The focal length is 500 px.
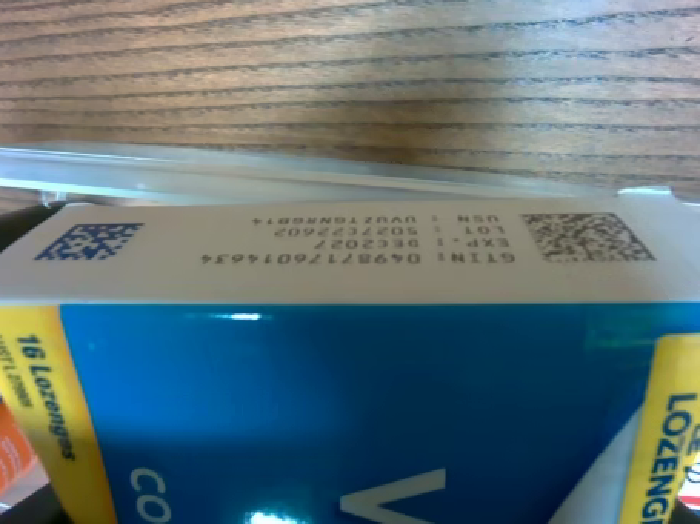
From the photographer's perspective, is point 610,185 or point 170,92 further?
point 170,92

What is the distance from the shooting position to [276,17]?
0.167 m

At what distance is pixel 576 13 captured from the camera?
5.83 inches

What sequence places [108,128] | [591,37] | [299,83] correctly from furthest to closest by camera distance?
[108,128]
[299,83]
[591,37]

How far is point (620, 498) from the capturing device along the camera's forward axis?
0.176 ft

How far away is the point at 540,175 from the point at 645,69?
42mm

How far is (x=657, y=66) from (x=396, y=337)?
15.0 centimetres

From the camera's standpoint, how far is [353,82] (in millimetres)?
168

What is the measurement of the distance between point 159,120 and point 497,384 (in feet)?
0.578

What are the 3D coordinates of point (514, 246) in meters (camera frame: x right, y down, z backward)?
(0.017, -0.002, -0.052)

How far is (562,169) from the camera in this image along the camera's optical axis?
162 millimetres

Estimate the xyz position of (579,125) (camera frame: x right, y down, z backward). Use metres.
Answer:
(0.073, -0.043, -0.157)

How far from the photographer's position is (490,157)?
16.6cm

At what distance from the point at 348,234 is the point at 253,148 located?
0.450ft

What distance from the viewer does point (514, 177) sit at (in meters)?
0.167

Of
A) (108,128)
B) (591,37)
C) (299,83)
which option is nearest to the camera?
(591,37)

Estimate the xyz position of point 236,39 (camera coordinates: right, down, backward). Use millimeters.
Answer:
(-39, -77, -172)

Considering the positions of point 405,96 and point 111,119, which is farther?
point 111,119

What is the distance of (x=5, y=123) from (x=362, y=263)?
214mm

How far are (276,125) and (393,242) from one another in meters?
0.136

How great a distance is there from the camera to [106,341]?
0.048 meters

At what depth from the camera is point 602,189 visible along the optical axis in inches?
6.38

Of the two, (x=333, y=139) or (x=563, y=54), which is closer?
(x=563, y=54)
